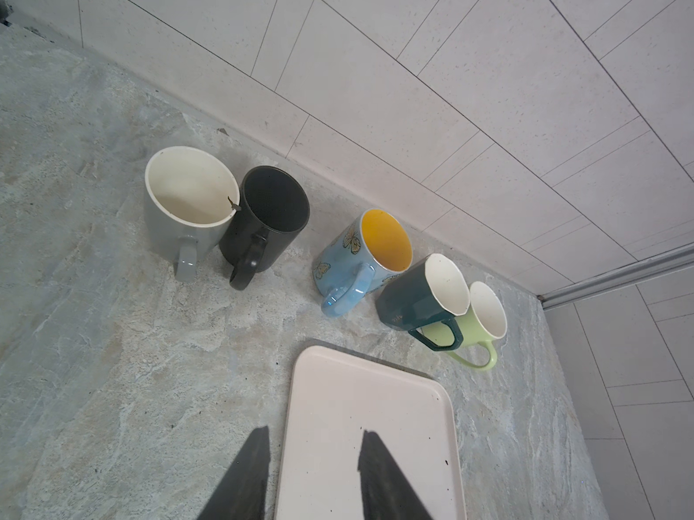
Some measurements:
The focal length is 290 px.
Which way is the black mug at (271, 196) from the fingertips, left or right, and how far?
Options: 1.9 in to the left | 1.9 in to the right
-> 1.9 in to the left
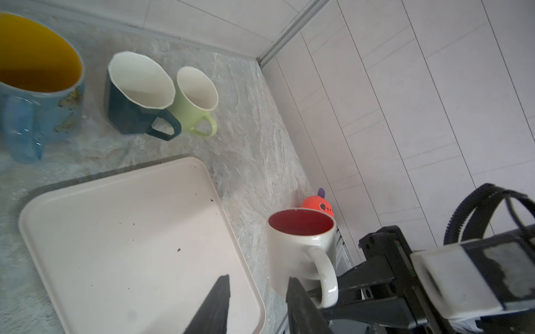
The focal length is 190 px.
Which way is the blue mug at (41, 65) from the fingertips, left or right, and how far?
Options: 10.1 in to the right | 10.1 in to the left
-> 10.1 in to the left
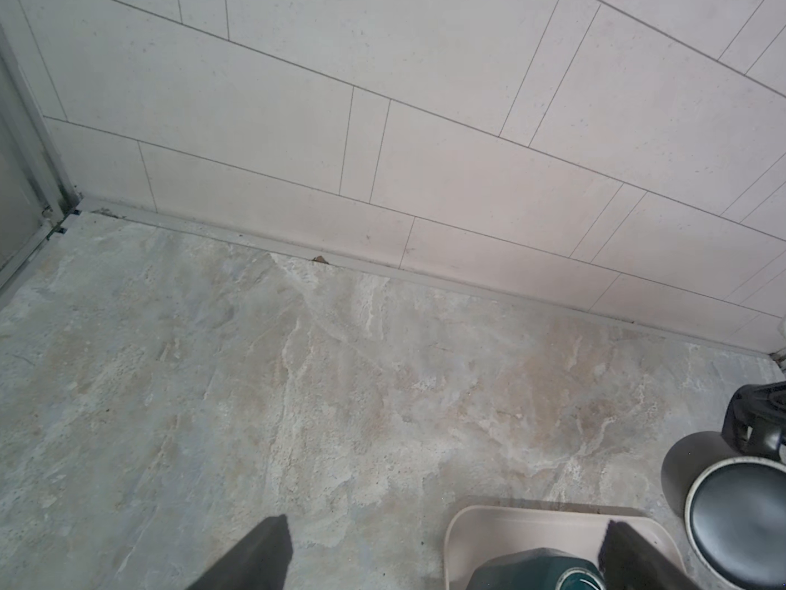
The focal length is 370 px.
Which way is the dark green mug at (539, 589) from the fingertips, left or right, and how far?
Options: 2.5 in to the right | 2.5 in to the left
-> 2.5 in to the right
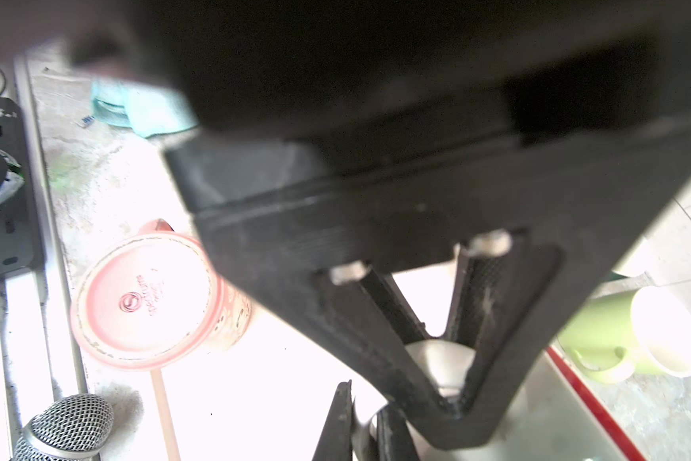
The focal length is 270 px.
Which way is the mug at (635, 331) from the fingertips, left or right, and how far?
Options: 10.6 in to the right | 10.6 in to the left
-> 10.6 in to the right
